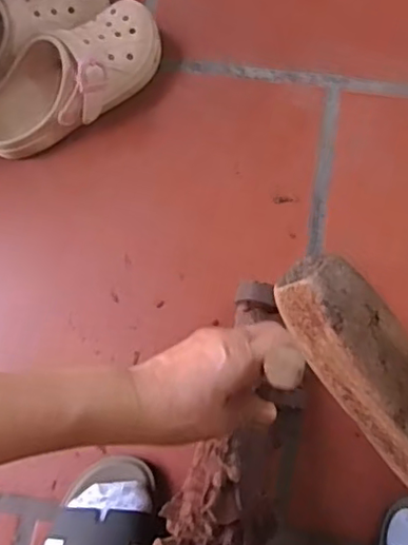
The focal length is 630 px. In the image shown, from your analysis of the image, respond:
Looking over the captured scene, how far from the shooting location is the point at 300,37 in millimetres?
803

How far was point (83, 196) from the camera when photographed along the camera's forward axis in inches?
30.24

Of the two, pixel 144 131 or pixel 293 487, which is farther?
pixel 144 131

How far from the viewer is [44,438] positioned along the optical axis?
0.386 meters

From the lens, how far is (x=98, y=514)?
0.621 metres

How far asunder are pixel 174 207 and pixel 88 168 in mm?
121

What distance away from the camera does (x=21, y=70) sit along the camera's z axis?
759mm

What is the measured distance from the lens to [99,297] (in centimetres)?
72.6

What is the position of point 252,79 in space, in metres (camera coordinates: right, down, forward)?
(0.061, -0.246, 0.773)

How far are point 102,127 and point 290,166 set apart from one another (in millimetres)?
238

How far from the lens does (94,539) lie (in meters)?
0.607

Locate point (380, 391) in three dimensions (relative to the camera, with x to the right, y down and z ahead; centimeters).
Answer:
(9.1, 6.1, 32.1)

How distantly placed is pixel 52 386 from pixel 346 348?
0.184 meters

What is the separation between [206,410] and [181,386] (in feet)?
0.078

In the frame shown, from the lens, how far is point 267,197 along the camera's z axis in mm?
725

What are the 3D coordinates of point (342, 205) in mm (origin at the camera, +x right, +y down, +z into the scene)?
(161, -79, 709)

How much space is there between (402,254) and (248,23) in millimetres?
371

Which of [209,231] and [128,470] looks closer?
[128,470]

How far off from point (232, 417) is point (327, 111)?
440mm

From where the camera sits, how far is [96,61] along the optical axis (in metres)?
0.714
